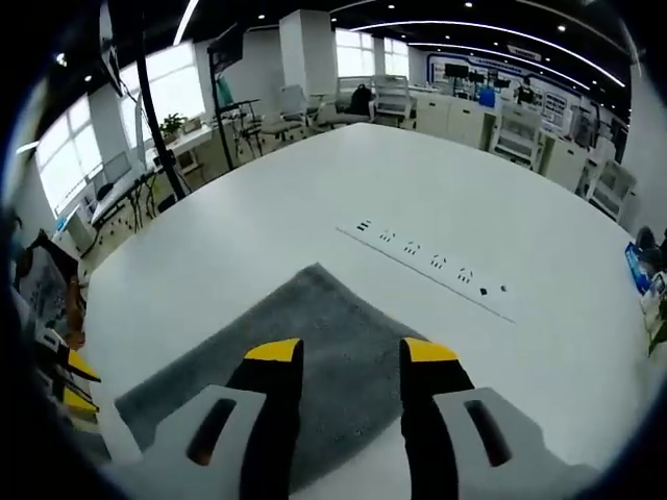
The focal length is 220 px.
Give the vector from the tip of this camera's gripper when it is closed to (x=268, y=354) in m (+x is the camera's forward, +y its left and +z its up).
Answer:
(-0.041, 0.046, 0.005)

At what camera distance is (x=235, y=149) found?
1796 mm

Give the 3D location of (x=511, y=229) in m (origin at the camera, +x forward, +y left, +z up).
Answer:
(0.314, -0.298, 0.026)

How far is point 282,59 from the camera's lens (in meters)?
3.093

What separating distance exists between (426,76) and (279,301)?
7.456 meters

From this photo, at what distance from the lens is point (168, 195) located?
1.696 m

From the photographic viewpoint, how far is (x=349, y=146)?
635 millimetres

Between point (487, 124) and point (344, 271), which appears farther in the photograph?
point (487, 124)

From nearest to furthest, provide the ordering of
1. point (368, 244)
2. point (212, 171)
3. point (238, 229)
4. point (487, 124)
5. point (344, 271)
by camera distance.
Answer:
point (344, 271) < point (368, 244) < point (238, 229) < point (487, 124) < point (212, 171)

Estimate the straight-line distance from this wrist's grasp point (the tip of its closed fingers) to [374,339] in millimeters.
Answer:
76

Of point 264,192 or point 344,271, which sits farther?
point 264,192

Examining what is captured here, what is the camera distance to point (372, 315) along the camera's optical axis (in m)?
0.212

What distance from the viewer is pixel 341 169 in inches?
19.93

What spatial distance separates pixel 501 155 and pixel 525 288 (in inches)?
88.13

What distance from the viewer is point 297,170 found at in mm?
528

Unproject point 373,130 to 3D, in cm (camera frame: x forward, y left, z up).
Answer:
(76.9, -11.1, 43.8)

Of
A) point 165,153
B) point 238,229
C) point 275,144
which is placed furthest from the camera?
point 275,144

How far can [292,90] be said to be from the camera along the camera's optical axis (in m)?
2.661

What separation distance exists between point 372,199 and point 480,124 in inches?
86.54

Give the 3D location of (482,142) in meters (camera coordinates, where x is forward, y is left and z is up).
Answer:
(1.863, -1.481, 1.103)

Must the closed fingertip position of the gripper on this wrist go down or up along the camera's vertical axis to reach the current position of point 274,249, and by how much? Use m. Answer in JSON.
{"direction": "up", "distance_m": 0.047}

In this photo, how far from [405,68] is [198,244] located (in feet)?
23.965

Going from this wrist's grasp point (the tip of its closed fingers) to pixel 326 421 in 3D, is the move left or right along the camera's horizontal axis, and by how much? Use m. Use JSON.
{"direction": "left", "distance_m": 0.027}

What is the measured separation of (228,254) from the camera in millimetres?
318

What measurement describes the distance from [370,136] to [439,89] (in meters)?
5.624

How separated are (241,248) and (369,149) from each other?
466 mm

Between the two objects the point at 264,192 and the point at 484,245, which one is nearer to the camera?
the point at 484,245
